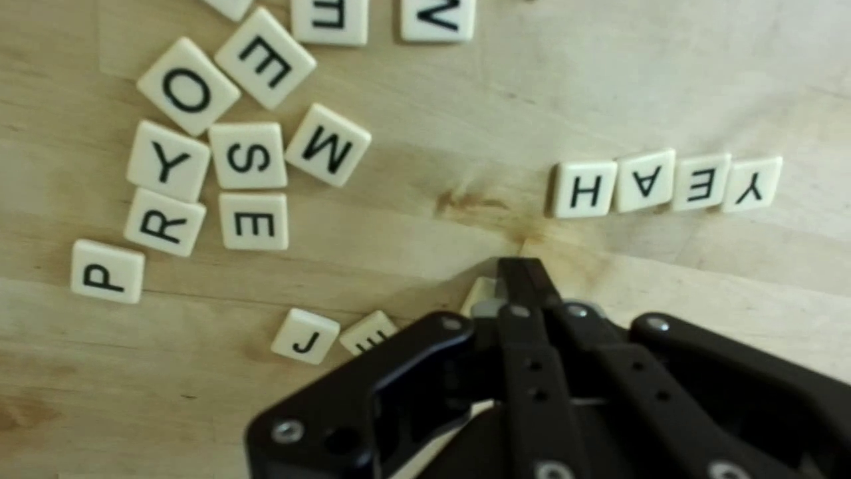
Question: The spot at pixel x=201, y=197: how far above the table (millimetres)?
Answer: 0

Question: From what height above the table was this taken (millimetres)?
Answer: 139

